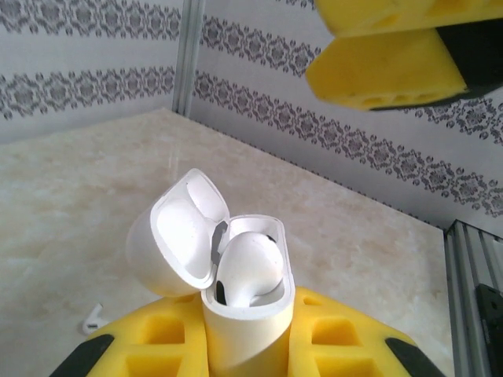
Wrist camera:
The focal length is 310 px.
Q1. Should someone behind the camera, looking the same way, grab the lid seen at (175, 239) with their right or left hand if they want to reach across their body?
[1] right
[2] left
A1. 1

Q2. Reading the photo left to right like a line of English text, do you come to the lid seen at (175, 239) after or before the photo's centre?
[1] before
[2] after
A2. 1

